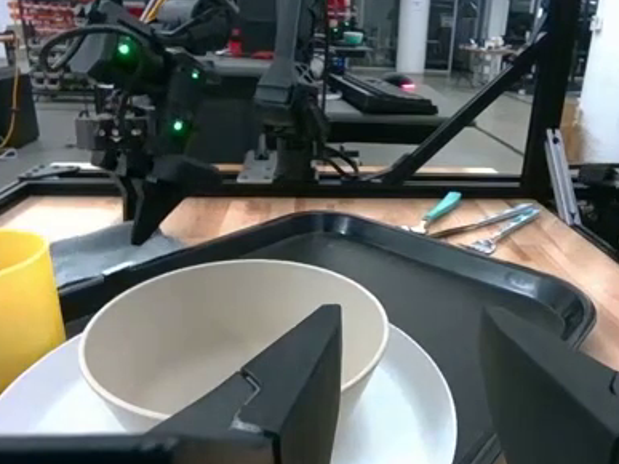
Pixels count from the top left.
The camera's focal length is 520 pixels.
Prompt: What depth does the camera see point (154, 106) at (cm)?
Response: 53.8

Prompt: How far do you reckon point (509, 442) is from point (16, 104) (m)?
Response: 4.714

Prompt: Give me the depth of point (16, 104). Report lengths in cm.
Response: 412.5

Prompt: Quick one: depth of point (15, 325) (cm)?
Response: 33.6

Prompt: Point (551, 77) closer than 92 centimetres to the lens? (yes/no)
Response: Yes.

